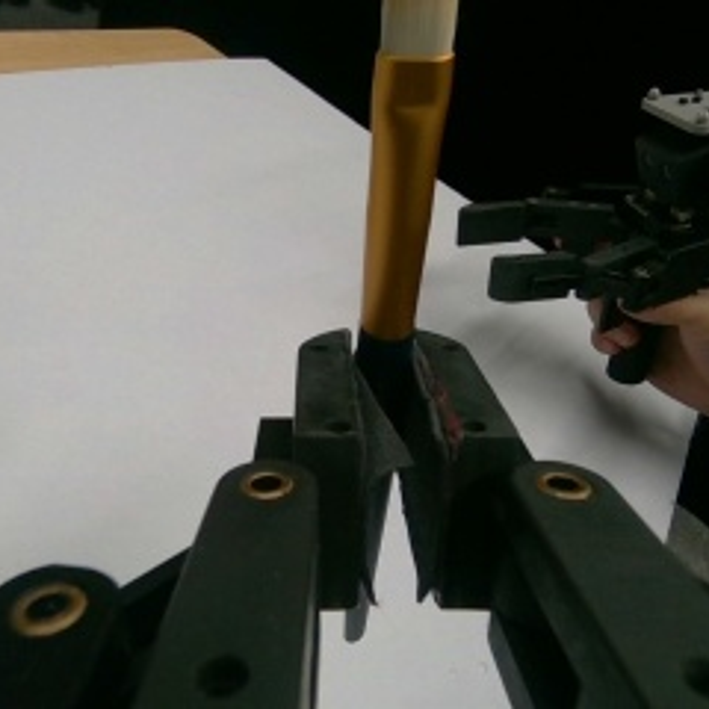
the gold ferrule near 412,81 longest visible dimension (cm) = 4
